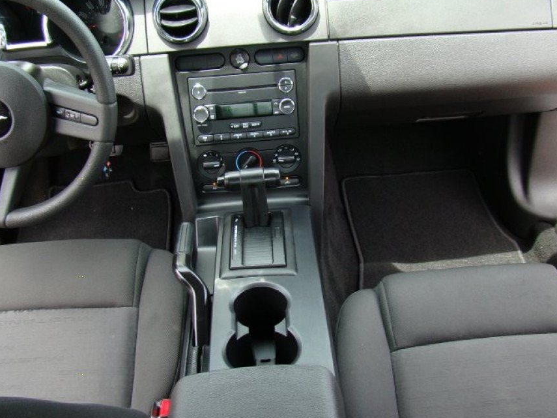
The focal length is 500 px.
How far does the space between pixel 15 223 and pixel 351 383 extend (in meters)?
0.82

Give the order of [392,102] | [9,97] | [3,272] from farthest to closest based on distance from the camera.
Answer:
1. [392,102]
2. [3,272]
3. [9,97]

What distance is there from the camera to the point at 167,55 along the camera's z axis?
1289 millimetres

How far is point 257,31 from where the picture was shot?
1.27 meters

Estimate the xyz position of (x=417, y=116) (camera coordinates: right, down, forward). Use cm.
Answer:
(46, -31, 163)

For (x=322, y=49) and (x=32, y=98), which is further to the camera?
(x=322, y=49)

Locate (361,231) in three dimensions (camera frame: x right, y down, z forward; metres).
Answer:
(0.33, 0.09, 1.97)

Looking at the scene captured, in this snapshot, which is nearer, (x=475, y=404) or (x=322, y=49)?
(x=475, y=404)

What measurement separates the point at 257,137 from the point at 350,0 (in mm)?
441

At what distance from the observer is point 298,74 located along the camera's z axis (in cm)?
134

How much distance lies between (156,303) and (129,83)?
1.91 ft

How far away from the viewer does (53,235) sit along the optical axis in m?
2.05

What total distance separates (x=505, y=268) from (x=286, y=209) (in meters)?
0.58

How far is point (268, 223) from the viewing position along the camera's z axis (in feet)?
4.41

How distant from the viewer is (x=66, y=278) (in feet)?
4.03

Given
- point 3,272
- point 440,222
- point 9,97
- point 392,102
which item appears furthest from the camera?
point 440,222

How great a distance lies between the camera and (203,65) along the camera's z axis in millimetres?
1316

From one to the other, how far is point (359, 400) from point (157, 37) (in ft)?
3.28

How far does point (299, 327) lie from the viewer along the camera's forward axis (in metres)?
1.08

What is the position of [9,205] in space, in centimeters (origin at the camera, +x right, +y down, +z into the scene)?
(-61, -1, 112)

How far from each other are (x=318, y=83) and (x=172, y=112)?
0.40 m

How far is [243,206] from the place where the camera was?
130 centimetres

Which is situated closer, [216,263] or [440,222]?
[216,263]
